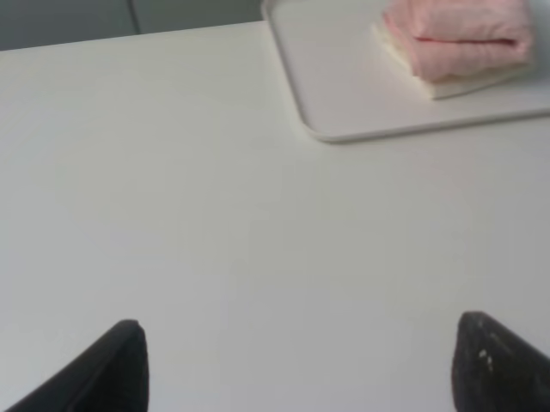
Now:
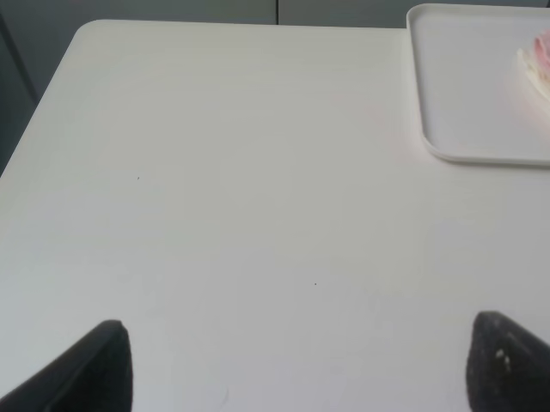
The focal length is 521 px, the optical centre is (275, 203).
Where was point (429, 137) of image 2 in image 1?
[308, 122]
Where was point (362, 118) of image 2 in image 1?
[240, 116]
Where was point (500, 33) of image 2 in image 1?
[353, 12]
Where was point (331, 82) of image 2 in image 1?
[202, 85]
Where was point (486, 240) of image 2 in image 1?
[376, 209]
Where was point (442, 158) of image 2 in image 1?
[322, 140]
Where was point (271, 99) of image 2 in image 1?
[145, 113]
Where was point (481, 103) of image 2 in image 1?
[348, 81]
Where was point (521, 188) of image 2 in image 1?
[397, 154]
